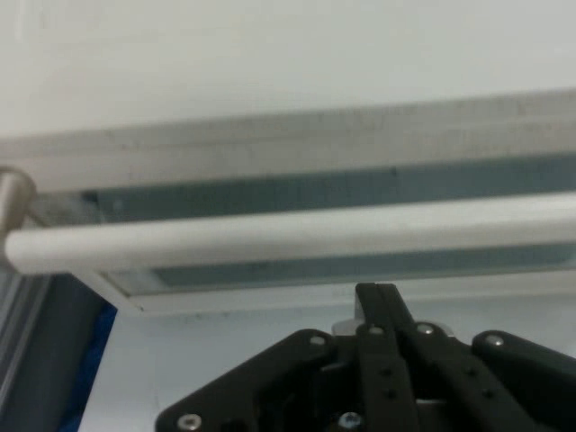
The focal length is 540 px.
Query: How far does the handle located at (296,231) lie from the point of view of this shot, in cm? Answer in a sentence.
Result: The z-distance from the camera to the handle located at (296,231) is 24.1 cm.
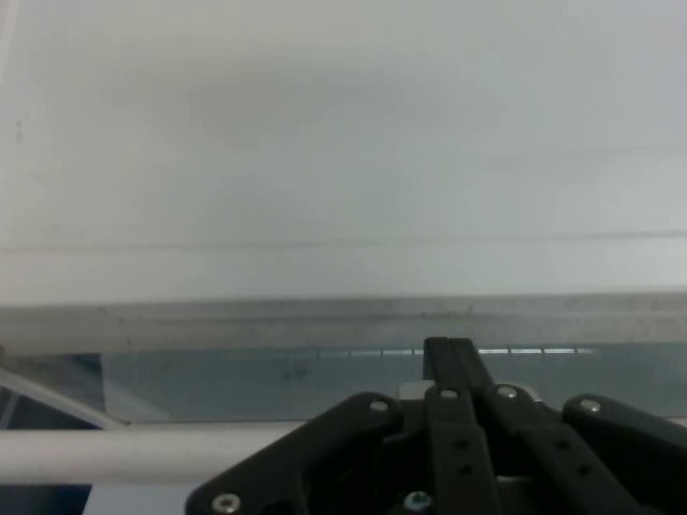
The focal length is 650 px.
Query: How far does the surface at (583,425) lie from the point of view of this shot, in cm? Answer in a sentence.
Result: The z-distance from the camera to the surface at (583,425) is 13.1 cm.
